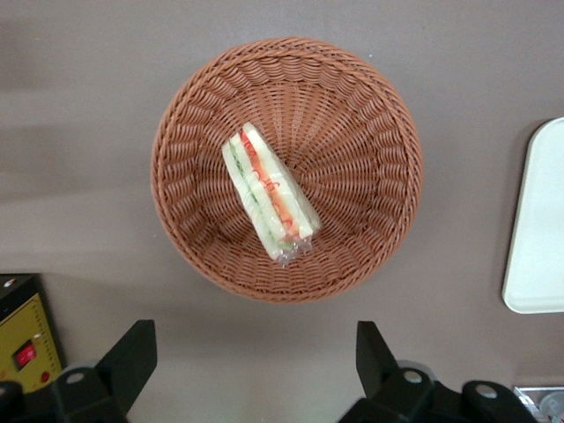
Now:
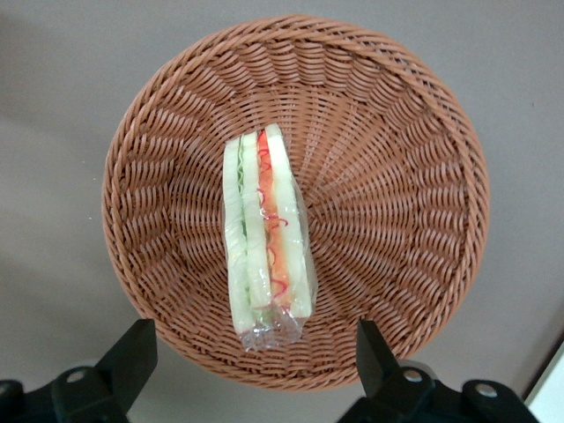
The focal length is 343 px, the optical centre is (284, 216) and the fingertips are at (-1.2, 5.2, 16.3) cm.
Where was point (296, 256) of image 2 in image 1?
[291, 201]
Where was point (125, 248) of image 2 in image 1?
[187, 243]
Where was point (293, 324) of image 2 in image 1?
[304, 243]
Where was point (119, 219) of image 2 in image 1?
[176, 226]
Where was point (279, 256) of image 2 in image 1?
[281, 205]
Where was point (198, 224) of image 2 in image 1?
[226, 209]
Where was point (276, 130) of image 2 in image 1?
[250, 126]
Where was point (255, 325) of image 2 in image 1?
[282, 252]
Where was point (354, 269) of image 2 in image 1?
[344, 197]
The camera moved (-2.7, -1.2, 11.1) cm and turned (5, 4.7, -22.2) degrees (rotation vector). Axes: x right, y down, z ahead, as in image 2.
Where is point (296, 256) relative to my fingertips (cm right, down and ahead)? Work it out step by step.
Match in image 1: (291, 201)
Lens distortion: small
With the camera's turn undone = (291, 201) rotated by (-5, -4.7, 22.2) degrees = (263, 229)
Disparity in x = 263 - 296 = -33 px
Pixels from centre = 263 - 284 = -21 px
Depth = (focal length * move right - pixels from centre * move ahead) / disparity = (343 * (-2.7) - (-21) * 11.1) / (-33) = (-926.1 - (-233.1)) / (-33) = -693 / (-33) = 21.0 cm
Right of the camera = (x - centre x) * depth / focal length = (296 - 284) * 21.0 / 343 = 0.7 cm
Down from the camera = (y - centre y) * depth / focal length = (256 - 216) * 21.0 / 343 = 2.4 cm
Offset = (right, down, depth) - fingertips = (0.7, 2.4, 21.0) - (-1.2, 5.2, 16.3) = (1.9, -2.8, 4.7) cm
Would the fingertips close on that exact spot? no
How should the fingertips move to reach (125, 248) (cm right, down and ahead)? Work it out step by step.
Match in image 1: (187, 243)
Lens distortion: small
With the camera's turn undone = (187, 243) rotated by (-5, -4.7, 22.2) degrees = (147, 228)
Disparity in x = 147 - 125 = 22 px
Pixels from centre = 147 - 284 = -137 px
Depth = (focal length * move right - pixels from centre * move ahead) / disparity = (343 * (-2.7) - (-137) * 11.1) / 22 = (-926.1 - (-1520.7)) / 22 = 594.6 / 22 = 27.0 cm
Right of the camera = (x - centre x) * depth / focal length = (125 - 284) * 27.0 / 343 = -12.5 cm
Down from the camera = (y - centre y) * depth / focal length = (248 - 216) * 27.0 / 343 = 2.5 cm
Offset = (right, down, depth) - fingertips = (-12.5, 2.5, 27.0) - (-1.2, 5.2, 16.3) = (-11.3, -2.7, 10.7) cm
Would the fingertips close on that exact spot? no
